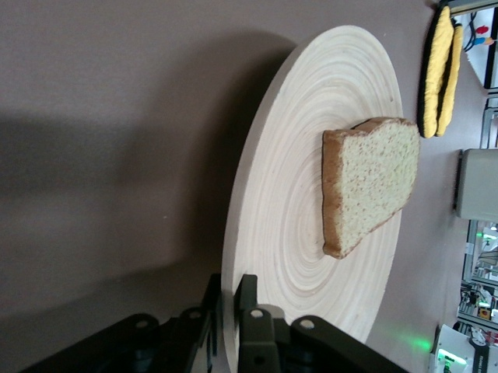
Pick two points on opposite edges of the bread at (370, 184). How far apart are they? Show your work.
Actual size ≈ 10.8 cm
Opposite edges: (370, 119), (370, 231)
Size in the image = 231 − 119 = 112 px
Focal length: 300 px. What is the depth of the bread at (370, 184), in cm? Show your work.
Depth = focal length × actual size / size in the image = 300 × 10.8 / 112 = 28.9 cm
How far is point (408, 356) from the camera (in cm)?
73.4
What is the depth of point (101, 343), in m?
0.099
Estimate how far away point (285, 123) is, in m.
0.192
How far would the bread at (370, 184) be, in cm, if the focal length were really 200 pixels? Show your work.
Depth = focal length × actual size / size in the image = 200 × 10.8 / 112 = 19.3 cm
